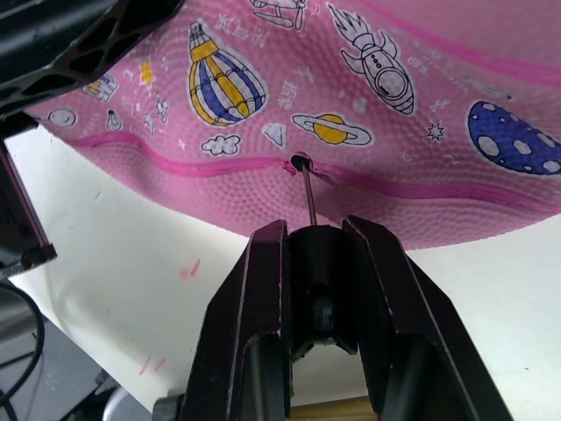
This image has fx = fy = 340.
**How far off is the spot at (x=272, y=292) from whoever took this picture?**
Around 6.4 centimeters.

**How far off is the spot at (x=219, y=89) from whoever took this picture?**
Around 9.6 centimeters.

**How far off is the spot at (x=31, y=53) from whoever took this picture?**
Around 7.0 centimeters.

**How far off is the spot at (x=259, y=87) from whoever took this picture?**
Around 9.3 centimeters.

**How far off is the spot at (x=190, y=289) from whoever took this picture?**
Around 24.9 centimeters.

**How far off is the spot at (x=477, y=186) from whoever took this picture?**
Around 9.3 centimeters.

